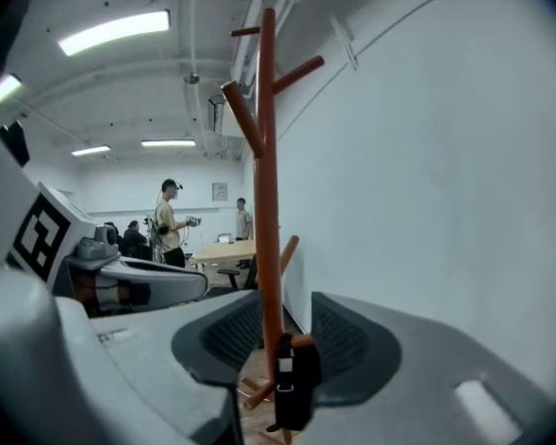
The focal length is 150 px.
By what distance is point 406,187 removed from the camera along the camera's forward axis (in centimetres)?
47.1

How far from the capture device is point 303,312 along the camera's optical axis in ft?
4.311

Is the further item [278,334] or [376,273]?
[376,273]

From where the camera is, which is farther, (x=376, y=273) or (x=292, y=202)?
(x=292, y=202)

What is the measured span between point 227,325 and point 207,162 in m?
5.510

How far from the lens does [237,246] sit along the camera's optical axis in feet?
8.180

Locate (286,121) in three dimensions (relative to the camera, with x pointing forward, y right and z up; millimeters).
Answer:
(1502, 92, 1152)

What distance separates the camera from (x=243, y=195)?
4.909 m

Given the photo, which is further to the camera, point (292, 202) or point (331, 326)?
point (292, 202)

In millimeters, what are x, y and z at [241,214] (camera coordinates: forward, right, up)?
(3513, -874, 196)

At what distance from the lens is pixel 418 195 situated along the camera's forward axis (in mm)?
428

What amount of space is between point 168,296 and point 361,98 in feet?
3.366

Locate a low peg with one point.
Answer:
(303, 341)

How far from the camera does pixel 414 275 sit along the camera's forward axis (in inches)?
17.69

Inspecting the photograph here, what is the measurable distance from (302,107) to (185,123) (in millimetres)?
3348

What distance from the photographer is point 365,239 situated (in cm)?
68.9

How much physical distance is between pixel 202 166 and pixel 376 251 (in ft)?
17.468

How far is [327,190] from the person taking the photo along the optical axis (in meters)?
0.956
